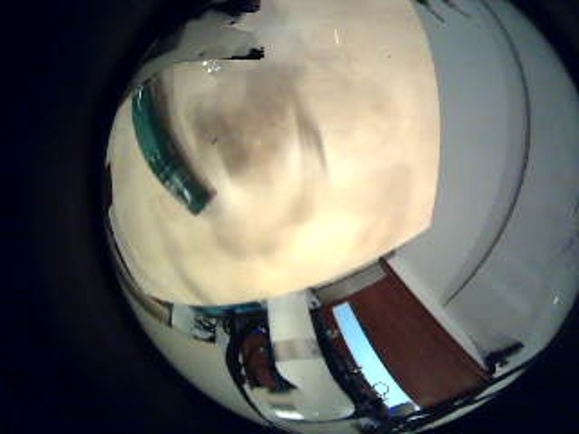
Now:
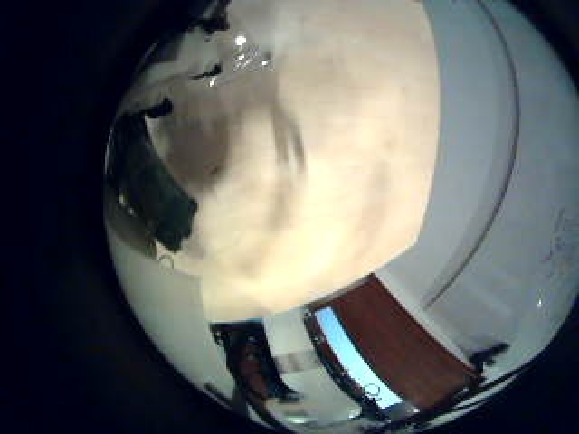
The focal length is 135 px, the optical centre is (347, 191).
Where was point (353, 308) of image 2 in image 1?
[371, 305]
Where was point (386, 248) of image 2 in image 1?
[392, 229]
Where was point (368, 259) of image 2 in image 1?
[372, 240]
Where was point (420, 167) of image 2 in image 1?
[419, 139]
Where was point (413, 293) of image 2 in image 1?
[432, 290]
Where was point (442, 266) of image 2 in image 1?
[462, 260]
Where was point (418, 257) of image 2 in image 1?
[438, 251]
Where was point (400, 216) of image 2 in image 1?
[404, 192]
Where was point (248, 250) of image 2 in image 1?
[246, 218]
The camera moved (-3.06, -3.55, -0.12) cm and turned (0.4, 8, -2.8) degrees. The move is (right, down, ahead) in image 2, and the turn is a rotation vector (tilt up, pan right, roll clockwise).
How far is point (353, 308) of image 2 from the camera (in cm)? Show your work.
Same point in image 1: (371, 305)
Lens distortion: too large to triangulate
Estimated depth ≈ 112.6 cm
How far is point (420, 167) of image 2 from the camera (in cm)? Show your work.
Same point in image 1: (419, 139)
Lens distortion: too large to triangulate
Estimated depth ≈ 20.3 cm
